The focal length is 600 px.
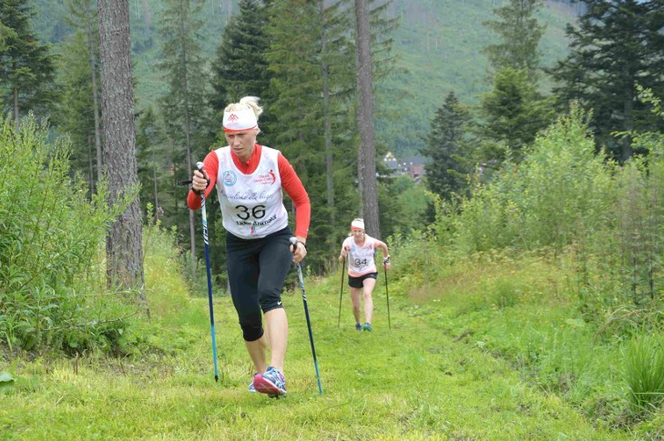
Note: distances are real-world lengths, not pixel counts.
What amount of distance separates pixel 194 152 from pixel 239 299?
123 feet

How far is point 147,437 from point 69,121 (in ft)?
156

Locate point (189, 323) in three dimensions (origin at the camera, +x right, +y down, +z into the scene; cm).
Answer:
(-232, 168, 970)

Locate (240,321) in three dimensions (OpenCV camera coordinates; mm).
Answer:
(-874, 968, 5724)

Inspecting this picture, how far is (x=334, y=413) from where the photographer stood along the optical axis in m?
4.96

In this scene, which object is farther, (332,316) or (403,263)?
(403,263)

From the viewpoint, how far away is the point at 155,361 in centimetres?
681

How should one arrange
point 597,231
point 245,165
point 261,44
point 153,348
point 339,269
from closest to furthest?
point 245,165 < point 153,348 < point 597,231 < point 339,269 < point 261,44

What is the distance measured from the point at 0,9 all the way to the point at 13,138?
117 feet

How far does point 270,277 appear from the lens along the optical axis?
542 centimetres

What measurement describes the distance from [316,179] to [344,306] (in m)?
18.2

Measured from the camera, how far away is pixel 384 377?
22.4 ft

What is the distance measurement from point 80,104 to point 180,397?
147ft

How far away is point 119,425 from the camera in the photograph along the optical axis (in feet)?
14.3

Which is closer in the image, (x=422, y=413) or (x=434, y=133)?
(x=422, y=413)

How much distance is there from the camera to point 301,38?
1144 inches

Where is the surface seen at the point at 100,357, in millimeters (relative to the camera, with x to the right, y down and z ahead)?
(-2450, 1456, 6283)

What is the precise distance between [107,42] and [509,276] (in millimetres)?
8437

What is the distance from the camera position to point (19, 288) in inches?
231

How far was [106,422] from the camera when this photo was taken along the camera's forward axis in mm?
4338

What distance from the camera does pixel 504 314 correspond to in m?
10.4

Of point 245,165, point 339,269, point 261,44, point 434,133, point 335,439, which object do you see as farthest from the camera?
point 434,133

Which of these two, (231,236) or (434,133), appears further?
(434,133)
